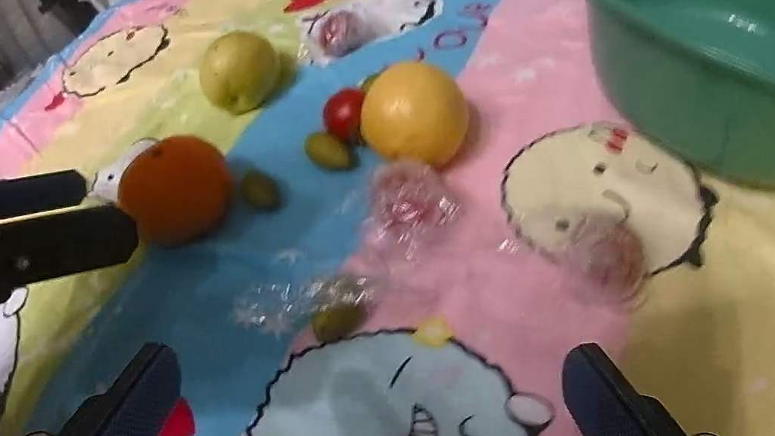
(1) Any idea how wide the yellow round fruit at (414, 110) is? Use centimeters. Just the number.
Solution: 5
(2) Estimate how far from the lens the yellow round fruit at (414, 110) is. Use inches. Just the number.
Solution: 8
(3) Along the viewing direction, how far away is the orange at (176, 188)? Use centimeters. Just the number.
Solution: 22
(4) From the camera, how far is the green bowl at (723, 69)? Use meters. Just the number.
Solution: 0.13
